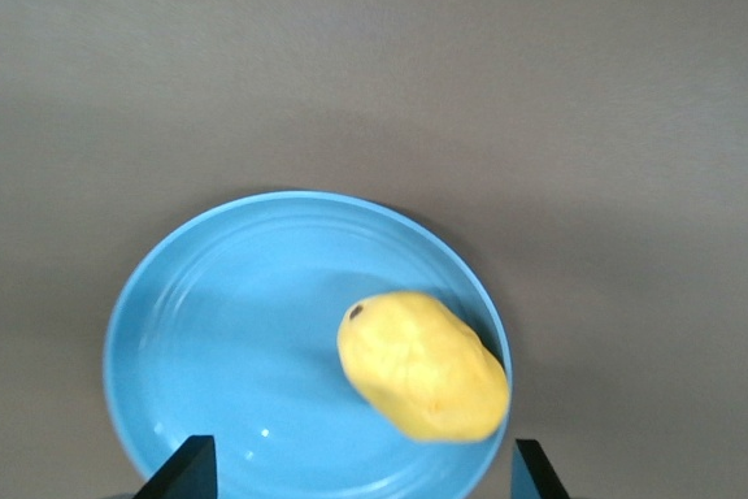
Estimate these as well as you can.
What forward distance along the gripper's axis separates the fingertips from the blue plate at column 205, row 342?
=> Around 9.6 cm forward.
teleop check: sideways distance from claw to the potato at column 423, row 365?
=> Roughly 2.0 cm to the right.
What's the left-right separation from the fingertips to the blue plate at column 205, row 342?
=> Looks like 8.9 cm to the left.
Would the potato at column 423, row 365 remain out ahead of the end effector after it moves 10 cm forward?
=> no
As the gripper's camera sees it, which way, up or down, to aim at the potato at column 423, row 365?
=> Looks like up.
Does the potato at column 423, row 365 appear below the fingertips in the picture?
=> No.
